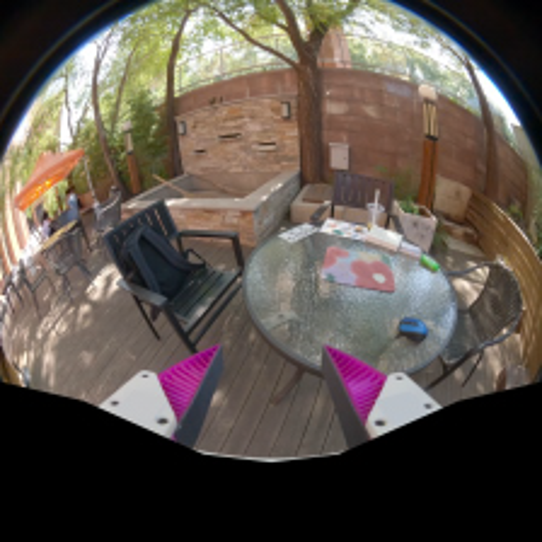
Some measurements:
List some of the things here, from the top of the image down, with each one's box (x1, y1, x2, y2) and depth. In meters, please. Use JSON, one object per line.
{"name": "black armchair", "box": [310, 172, 394, 227], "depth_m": 1.468}
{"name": "wicker chair", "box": [94, 191, 121, 252], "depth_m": 2.094}
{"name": "potted plant", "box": [394, 196, 438, 252], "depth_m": 1.702}
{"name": "black armchair", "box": [104, 201, 244, 353], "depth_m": 1.112}
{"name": "clear plastic cup", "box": [365, 203, 385, 227], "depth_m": 0.870}
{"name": "open book", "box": [365, 225, 402, 252], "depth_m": 0.809}
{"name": "black backpack", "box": [121, 225, 206, 300], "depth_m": 1.026}
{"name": "floral mouse pad", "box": [322, 247, 394, 293], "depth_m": 0.694}
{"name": "green object", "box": [421, 254, 440, 271], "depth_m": 0.687}
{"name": "blue computer mouse", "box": [397, 317, 428, 341], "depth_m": 0.458}

